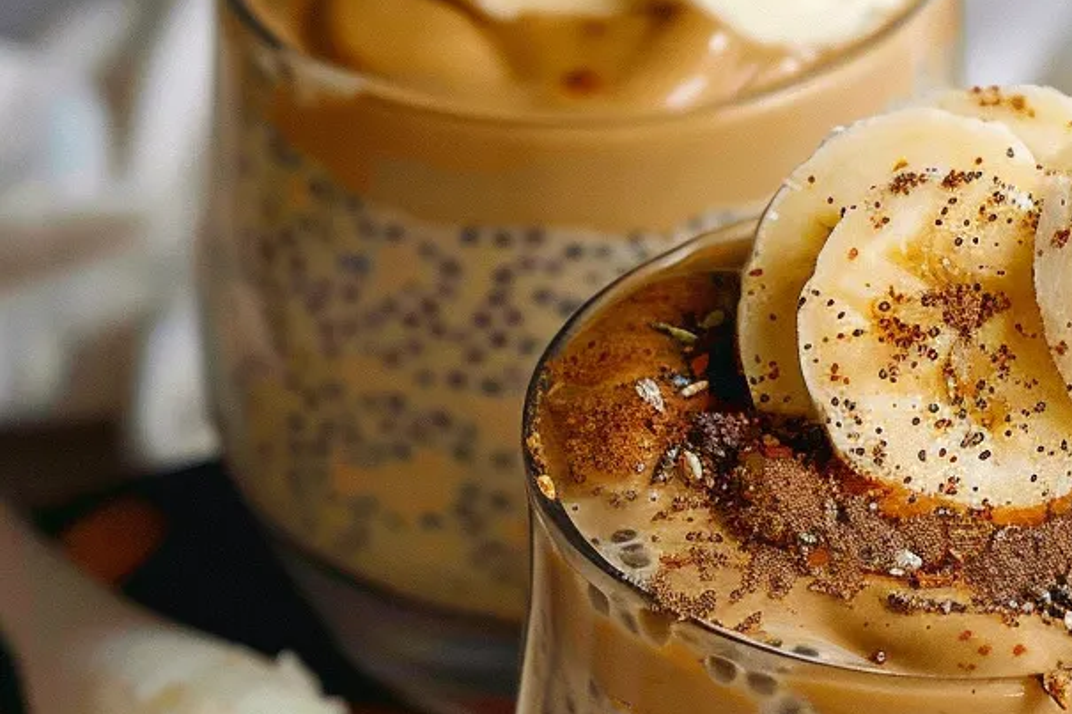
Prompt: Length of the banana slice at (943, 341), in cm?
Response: About 3.0cm

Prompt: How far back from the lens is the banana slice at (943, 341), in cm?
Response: About 38.5cm

